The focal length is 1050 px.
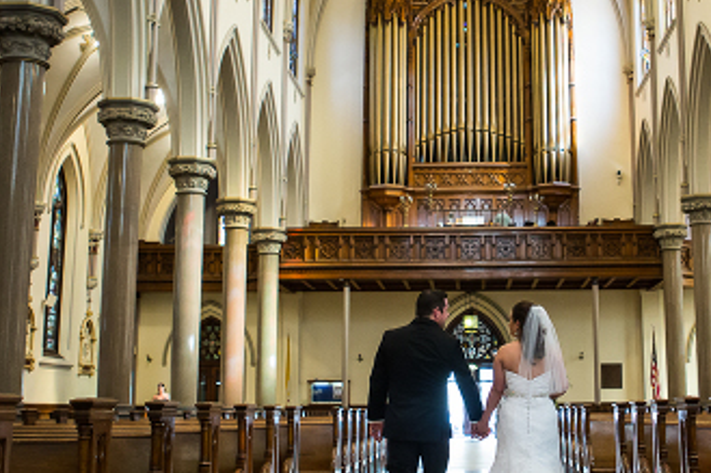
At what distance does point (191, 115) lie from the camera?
1632cm

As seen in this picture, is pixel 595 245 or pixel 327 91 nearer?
pixel 595 245

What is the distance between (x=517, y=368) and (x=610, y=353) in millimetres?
18631

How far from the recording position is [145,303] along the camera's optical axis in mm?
26461

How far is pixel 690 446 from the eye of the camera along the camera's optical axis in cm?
589

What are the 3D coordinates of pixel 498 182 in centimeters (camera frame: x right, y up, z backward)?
(348, 132, -2529)

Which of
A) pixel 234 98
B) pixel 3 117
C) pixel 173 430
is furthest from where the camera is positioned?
pixel 234 98

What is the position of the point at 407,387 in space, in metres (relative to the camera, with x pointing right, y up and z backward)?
(0.37, -1.04, -7.29)

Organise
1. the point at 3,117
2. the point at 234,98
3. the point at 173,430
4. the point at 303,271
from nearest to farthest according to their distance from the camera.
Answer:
the point at 173,430, the point at 3,117, the point at 234,98, the point at 303,271

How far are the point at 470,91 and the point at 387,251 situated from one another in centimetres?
546

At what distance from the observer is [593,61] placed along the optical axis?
26148 millimetres

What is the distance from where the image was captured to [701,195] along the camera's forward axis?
63.4ft

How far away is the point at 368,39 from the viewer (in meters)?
26.5

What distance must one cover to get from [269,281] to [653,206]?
8.97 m

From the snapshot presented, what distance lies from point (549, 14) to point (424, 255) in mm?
7455

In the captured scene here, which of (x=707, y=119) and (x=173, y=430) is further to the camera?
(x=707, y=119)

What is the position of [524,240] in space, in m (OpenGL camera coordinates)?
(3.62, -0.09, -22.30)

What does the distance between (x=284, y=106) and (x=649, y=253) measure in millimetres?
8565

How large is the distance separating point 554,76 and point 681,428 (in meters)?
20.1

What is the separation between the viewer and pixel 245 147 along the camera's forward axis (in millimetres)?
19434

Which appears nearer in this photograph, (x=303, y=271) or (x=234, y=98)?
(x=234, y=98)

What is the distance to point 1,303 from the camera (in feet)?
32.8

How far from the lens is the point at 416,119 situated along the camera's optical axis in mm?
25878
